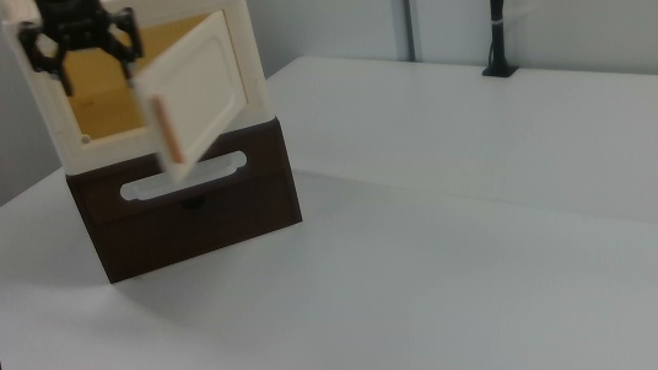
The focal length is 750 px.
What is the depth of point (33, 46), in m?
0.939
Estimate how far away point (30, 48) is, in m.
0.940
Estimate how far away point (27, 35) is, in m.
0.927
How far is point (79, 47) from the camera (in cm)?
95.5
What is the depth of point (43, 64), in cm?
96.5
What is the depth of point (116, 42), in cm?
97.7
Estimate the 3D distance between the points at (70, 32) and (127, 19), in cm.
7.2
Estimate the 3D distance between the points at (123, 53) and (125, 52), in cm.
0.6
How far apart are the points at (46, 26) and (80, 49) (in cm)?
4.8
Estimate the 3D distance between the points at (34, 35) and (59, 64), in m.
0.045
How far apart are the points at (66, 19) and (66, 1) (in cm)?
2.2
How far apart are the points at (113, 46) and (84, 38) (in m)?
0.036
